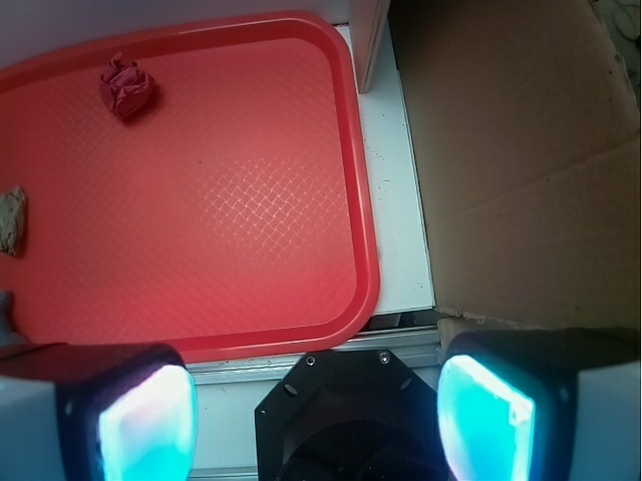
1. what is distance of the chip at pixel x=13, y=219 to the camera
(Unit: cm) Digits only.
30.3
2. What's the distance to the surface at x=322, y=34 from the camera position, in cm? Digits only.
31.2
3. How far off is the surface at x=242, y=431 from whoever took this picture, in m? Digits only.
0.296
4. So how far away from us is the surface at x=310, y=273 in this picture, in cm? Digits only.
31.0
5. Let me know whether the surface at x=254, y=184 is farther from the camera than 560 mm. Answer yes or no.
no
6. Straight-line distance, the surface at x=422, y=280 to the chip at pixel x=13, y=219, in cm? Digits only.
40.3
